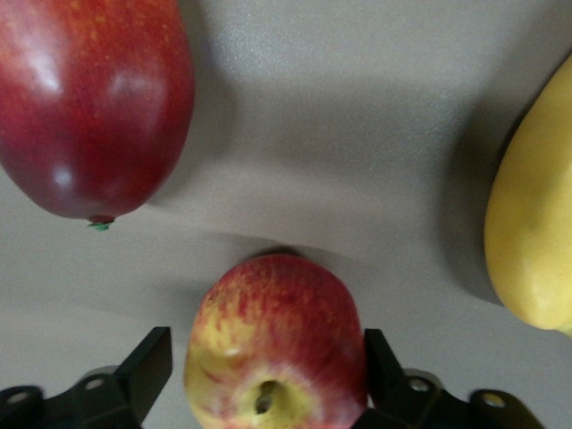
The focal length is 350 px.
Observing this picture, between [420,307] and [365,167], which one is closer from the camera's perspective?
[365,167]

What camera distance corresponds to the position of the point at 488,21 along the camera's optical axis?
13.1cm

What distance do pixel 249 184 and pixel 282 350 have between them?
0.074 meters

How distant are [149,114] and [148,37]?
21 millimetres

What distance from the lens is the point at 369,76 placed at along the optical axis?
13.9cm

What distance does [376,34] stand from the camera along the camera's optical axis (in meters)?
0.134

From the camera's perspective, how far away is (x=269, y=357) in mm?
114

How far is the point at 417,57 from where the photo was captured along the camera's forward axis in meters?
0.136

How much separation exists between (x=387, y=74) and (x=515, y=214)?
74 millimetres

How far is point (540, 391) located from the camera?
0.197 metres

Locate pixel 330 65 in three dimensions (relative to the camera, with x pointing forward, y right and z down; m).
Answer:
(0.138, 0.017, -0.061)

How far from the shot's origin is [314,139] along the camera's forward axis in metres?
0.148

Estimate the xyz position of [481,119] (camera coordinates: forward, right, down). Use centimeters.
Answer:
(14.5, 8.1, -4.2)

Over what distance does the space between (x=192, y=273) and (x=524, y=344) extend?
180mm

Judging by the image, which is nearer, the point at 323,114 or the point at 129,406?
the point at 129,406

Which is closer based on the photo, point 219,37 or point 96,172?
point 96,172

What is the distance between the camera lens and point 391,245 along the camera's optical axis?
16.5cm

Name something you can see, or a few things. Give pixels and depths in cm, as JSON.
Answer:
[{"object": "apple", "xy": [277, 340], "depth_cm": 11.5}]
